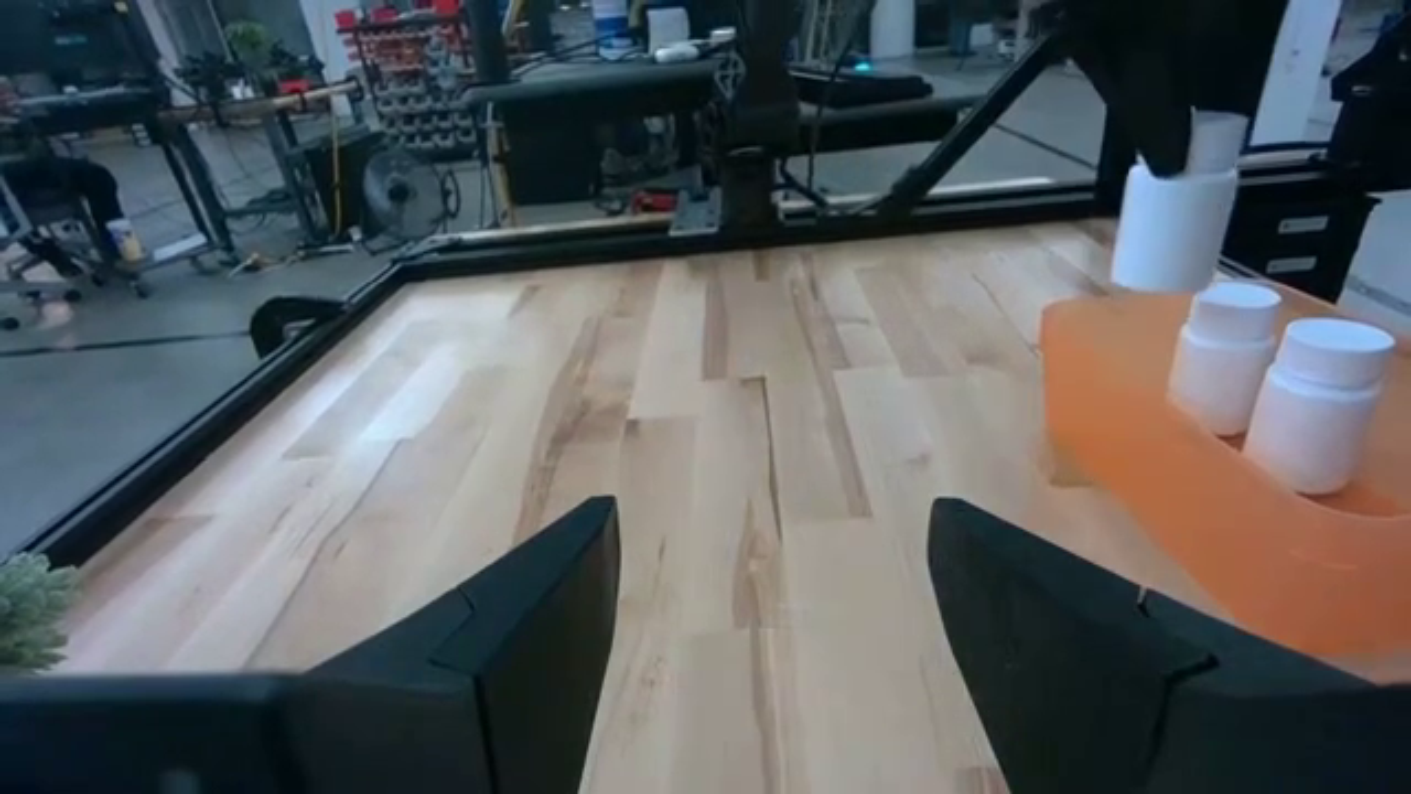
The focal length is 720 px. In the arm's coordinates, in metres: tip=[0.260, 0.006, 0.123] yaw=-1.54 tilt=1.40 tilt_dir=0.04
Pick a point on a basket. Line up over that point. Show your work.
Basket: at (1125, 442)
Spot straight below the gripper: below the image
Error right in the image ≈ 0.160 m
Error up in the image ≈ 0.176 m
Image right, in the arm's axes = (cos(yaw), sin(yaw)) = (cos(-1.54), sin(-1.54)) = (0.031, -1.000)
Image up, in the arm's axes = (-sin(yaw), cos(yaw)) = (1.000, 0.031)
Move = error right × image right + error up × image up = 0.160 × (0.031, -1.000) + 0.176 × (1.000, 0.031) = (0.181, -0.155) m
Goal = tip + move = (0.260, 0.006) + (0.181, -0.155) = (0.441, -0.149) m
Distance to move = √(0.181² + (-0.155)²) = 0.238 m
Already lined up (within 0.02 m)? 0.238 ≥ 0.02, so no
